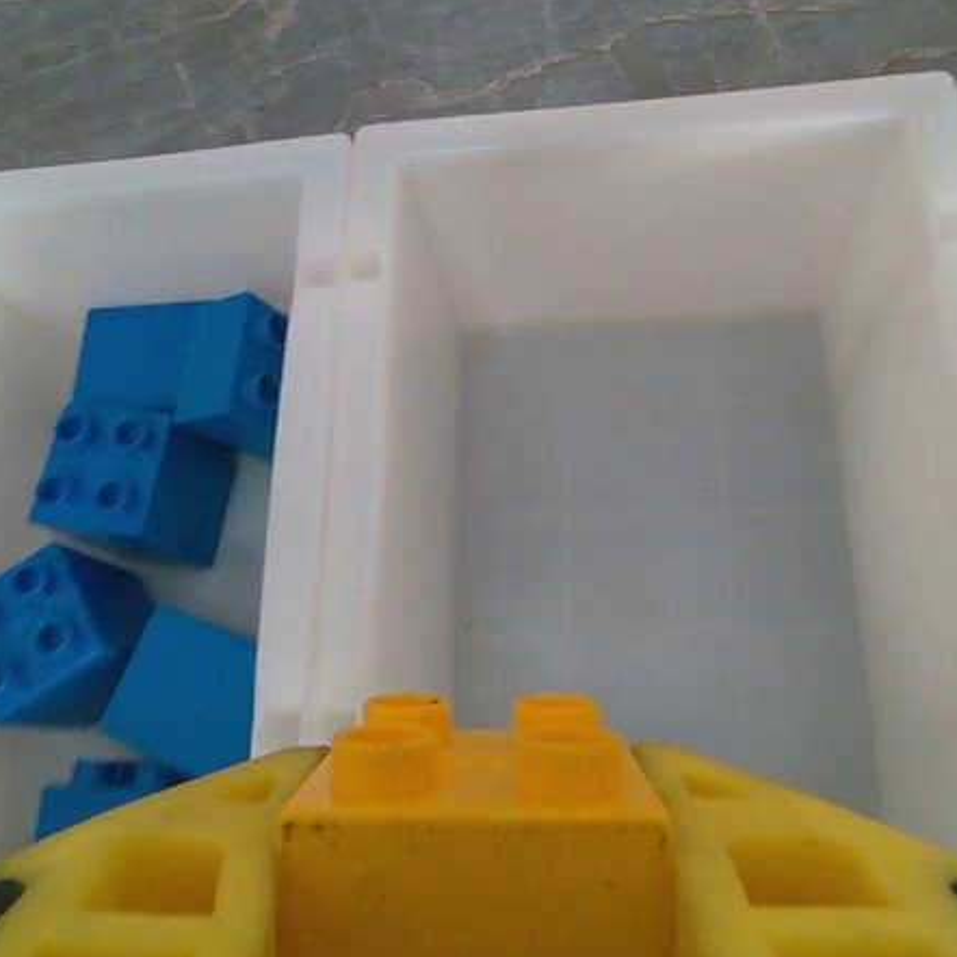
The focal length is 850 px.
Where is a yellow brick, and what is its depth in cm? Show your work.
Location: (473, 826)
Endpoints: (278, 846), (676, 846)
Span in pixels = 676 - 278 = 398 px
True span ≈ 3.2 cm
Depth = focal length × true span / span in pixels = 850 × 3.2 / 398 = 6.8 cm
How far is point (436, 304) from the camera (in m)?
0.21
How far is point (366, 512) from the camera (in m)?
0.15
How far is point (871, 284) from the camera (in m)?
0.18
